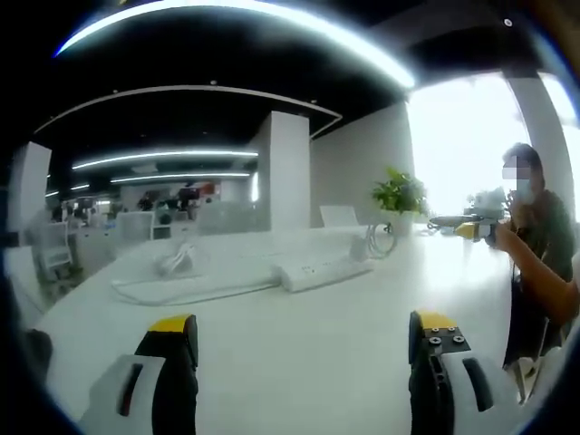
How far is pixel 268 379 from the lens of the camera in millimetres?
117

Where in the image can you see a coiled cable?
(376, 240)

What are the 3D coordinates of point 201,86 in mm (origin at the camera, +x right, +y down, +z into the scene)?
(-1262, -1835, 1761)

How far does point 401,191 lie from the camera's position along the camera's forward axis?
83.0 cm

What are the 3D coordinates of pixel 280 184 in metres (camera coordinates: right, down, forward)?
(-0.262, -0.628, 2.776)

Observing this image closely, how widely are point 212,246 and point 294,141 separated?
253.8 centimetres

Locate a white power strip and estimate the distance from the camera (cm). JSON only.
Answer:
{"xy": [315, 268], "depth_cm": 33.3}

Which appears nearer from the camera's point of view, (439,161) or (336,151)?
(439,161)

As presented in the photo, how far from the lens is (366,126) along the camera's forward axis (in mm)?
2524

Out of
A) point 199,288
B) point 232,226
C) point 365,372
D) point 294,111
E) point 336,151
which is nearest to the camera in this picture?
point 365,372

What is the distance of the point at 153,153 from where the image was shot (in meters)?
3.06

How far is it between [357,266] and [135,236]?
1836 millimetres

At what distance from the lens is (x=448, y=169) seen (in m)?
1.62

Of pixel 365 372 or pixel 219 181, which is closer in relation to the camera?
pixel 365 372

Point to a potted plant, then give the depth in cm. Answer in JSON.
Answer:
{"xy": [399, 194], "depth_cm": 83.7}

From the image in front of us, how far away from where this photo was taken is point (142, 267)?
36.4 cm

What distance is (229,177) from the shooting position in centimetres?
430.2

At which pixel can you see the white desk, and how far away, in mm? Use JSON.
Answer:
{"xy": [299, 362], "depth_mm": 138}

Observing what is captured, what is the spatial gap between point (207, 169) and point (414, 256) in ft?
15.04

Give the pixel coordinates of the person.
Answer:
(535, 236)

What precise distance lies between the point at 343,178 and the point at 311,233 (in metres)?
2.33

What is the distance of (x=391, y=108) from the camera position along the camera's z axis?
2.07 meters
